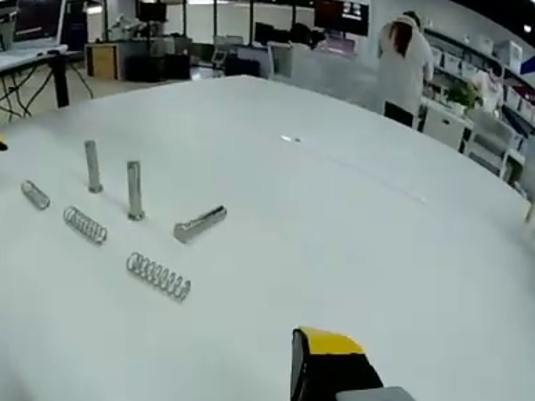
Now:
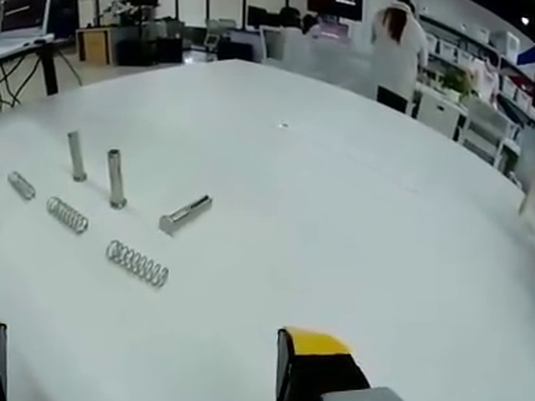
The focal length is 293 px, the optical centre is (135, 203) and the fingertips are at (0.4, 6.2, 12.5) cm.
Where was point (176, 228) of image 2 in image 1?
[190, 236]
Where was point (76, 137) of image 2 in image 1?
[93, 147]
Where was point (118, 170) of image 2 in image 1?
[137, 182]
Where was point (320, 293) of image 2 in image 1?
[332, 298]
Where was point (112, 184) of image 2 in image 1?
[131, 196]
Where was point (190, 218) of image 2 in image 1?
[204, 226]
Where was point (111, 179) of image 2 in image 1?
[129, 190]
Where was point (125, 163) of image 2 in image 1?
[143, 176]
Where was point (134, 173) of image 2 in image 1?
[150, 185]
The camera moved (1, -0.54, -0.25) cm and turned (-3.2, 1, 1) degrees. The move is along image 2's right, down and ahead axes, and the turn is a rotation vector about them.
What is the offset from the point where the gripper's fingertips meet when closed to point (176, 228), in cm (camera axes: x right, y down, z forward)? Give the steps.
Same point in image 1: (190, 236)
Lens distortion: small
Corrected for the turn = (190, 236) rotated by (3.2, -1, -1) degrees = (185, 219)
Disparity in x = 185 - 176 = 9 px, too small to triangulate
Depth: about 25.9 cm
Right of the camera = (x - centre x) * depth / focal length = (176 - 135) * 25.9 / 293 = 3.6 cm
Down from the camera = (y - centre y) * depth / focal length = (228 - 203) * 25.9 / 293 = 2.2 cm
From the fingertips = (right, down, depth) - fingertips = (3.6, 2.2, 25.9) - (0.4, 6.2, 12.5) = (3.2, -4.0, 13.4) cm
Between the fingers? no
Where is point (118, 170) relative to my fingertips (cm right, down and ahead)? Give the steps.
Same point in image 1: (137, 182)
Lens distortion: too large to triangulate
Depth: about 26.5 cm
Right of the camera = (x - centre x) * depth / focal length = (118 - 135) * 26.5 / 293 = -1.5 cm
Down from the camera = (y - centre y) * depth / focal length = (170 - 203) * 26.5 / 293 = -3.0 cm
From the fingertips = (right, down, depth) - fingertips = (-1.5, -3.0, 26.5) - (0.4, 6.2, 12.5) = (-1.9, -9.2, 14.0) cm
Between the fingers? no
